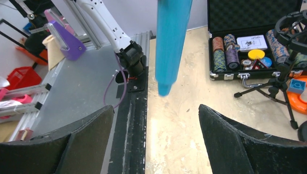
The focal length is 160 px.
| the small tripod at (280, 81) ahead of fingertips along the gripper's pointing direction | 7.5 in |
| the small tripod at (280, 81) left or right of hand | Right |
